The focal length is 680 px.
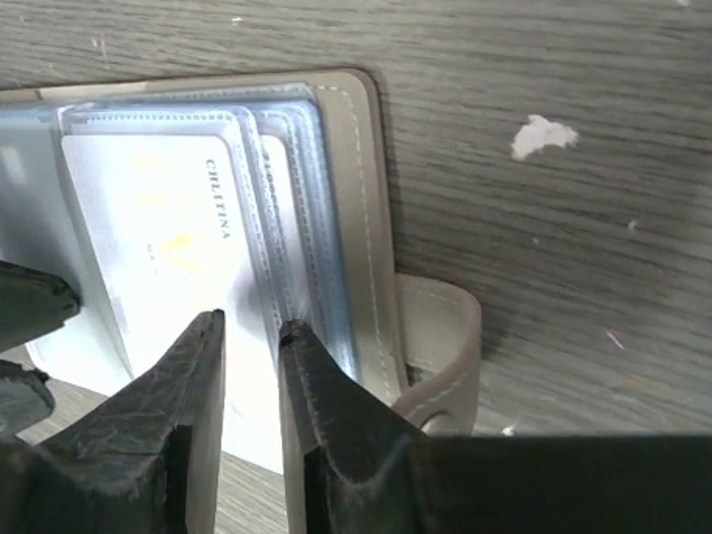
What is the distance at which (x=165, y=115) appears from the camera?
143 millimetres

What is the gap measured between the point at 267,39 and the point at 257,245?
0.043 meters

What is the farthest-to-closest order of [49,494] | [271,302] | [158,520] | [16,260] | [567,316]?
[16,260]
[271,302]
[567,316]
[158,520]
[49,494]

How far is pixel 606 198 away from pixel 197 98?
0.083m

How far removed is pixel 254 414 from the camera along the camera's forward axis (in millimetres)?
175

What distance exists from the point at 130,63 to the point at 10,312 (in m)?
0.084

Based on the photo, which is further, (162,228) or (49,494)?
(162,228)

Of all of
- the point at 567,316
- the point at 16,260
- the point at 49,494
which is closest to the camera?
the point at 49,494

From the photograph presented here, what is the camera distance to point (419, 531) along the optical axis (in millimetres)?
35

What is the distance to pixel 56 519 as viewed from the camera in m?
0.039

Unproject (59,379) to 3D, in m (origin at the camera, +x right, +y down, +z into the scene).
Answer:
(-0.113, 0.043, 0.245)

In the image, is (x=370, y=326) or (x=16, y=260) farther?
(x=16, y=260)

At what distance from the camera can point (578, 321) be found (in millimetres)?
124

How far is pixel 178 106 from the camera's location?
142mm

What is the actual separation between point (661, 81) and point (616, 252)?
28mm

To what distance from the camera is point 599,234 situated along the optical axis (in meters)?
0.114

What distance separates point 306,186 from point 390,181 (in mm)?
17

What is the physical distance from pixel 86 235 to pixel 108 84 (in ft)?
0.142

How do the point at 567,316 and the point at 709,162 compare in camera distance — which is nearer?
the point at 709,162

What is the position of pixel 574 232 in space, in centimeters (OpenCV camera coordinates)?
(3.5, -0.6, 11.7)

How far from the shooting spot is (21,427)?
0.160 meters

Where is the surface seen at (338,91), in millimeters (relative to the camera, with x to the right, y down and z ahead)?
(-3, -32, 123)

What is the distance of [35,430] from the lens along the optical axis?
0.279 metres
